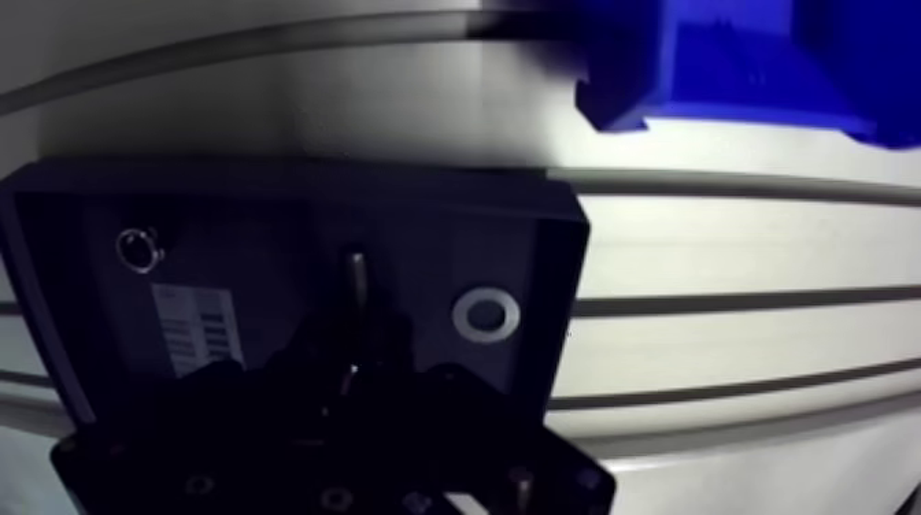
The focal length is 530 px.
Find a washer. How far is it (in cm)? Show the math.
Pixel: (494, 296)
Edges: (452, 315), (520, 315)
Size in pixels = 520 − 452 = 68 px
Physical size ≈ 2.3 cm
Distance from the camera = focal length × physical size / size in pixels = 530 × 2.3 / 68 = 17.9 cm
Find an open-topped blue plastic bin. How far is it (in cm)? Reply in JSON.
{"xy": [807, 63], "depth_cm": 12.6}
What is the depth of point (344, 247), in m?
0.171
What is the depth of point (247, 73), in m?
0.147
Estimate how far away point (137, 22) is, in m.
0.135
